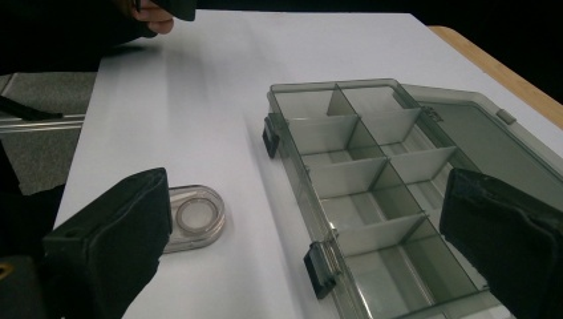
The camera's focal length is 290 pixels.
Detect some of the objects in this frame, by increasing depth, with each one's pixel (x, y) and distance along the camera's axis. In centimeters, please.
1. clear plastic magnifier: [198, 219]; 18.7 cm
2. clear plastic compartment box: [368, 164]; 20.6 cm

